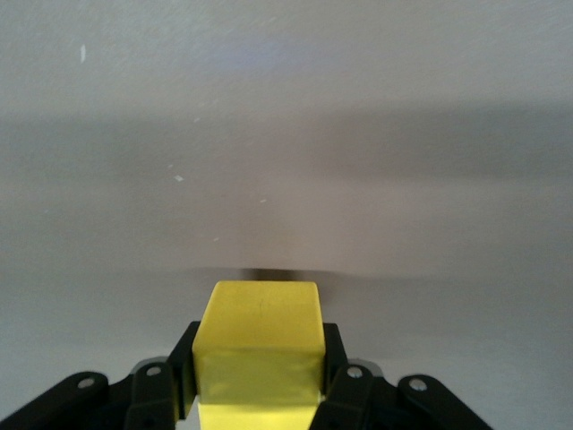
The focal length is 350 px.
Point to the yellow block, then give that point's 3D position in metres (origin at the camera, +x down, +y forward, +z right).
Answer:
(260, 335), at (0.045, 0.132, -0.011)

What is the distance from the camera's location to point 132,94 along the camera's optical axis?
16.0cm

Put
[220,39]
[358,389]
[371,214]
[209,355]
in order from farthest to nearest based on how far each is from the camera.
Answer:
[371,214], [220,39], [209,355], [358,389]

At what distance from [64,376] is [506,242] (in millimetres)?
292

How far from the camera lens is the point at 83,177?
7.05 inches

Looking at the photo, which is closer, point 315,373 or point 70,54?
point 315,373

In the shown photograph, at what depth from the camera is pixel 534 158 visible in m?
0.153

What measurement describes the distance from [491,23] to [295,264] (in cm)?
13.7

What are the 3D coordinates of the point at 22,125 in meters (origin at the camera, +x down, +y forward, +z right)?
(-0.045, 0.172, -0.133)

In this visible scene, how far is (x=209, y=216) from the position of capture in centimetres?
18.0

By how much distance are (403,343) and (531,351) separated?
7.1 centimetres

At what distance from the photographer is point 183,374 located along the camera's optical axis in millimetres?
127

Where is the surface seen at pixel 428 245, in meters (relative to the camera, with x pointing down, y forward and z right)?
(0.015, 0.175, 0.071)

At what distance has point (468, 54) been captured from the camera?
0.460 ft

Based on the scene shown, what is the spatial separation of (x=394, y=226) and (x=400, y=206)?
1.1 centimetres

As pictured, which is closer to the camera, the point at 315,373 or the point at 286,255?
the point at 315,373

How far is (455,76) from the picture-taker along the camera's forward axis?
144 millimetres

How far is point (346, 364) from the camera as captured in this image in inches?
4.75
